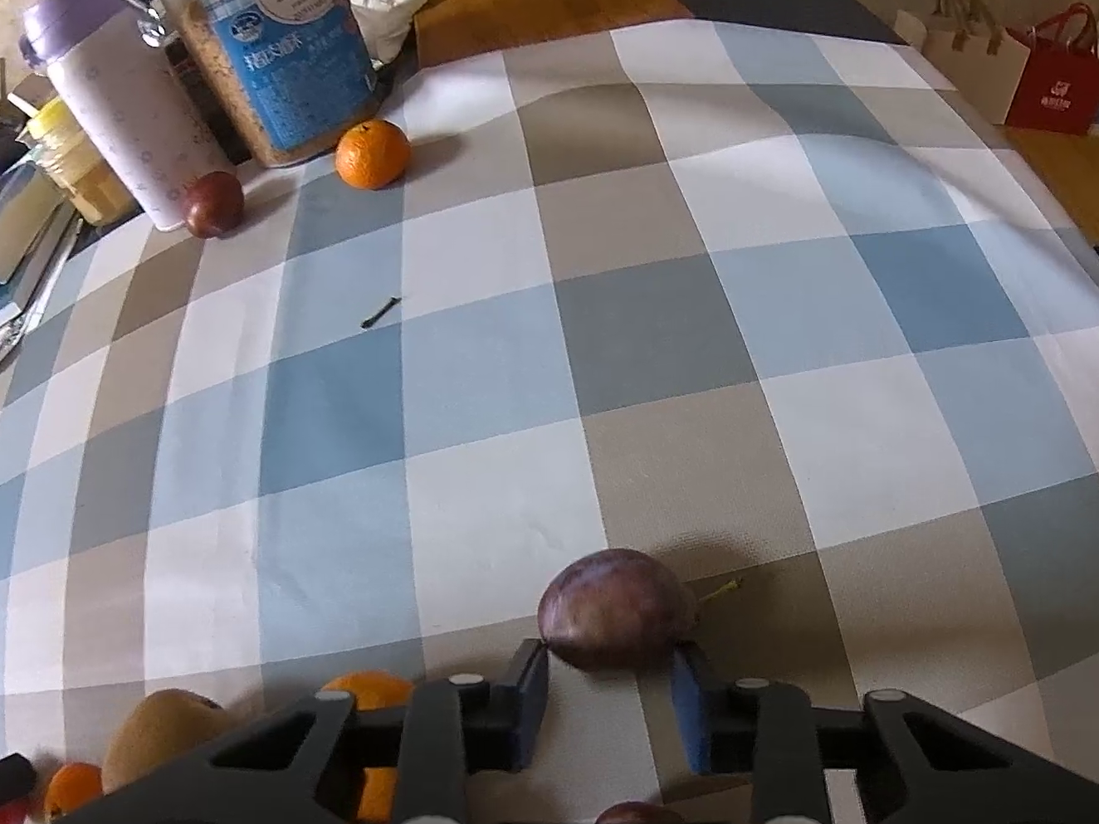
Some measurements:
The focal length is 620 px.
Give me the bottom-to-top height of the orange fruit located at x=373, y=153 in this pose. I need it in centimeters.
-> 3 cm.
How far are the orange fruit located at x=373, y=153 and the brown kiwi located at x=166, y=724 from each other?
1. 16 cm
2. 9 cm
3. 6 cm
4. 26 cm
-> 4
